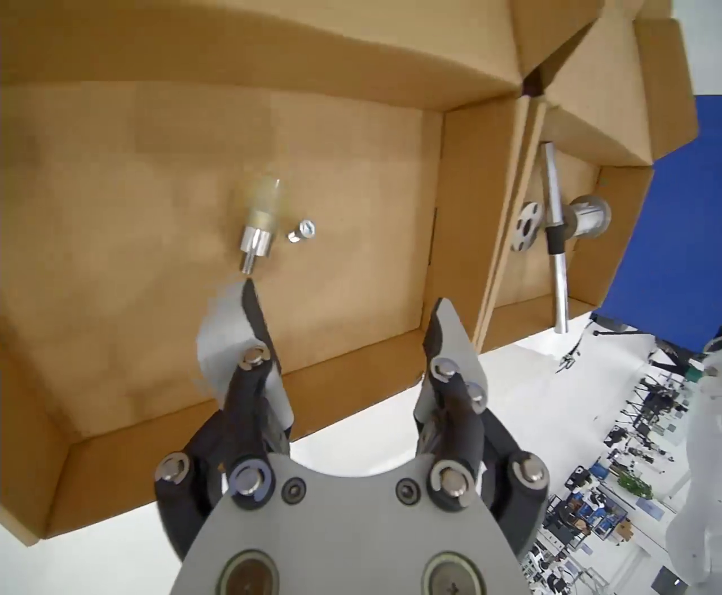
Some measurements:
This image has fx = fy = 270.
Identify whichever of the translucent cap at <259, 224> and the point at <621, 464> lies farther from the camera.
point at <621, 464>
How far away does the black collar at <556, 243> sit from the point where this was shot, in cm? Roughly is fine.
30
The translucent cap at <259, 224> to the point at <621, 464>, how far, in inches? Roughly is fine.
307
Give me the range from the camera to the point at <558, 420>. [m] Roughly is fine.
3.13
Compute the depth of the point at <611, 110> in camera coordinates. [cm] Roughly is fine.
23
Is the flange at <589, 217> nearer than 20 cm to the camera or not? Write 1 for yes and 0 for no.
0
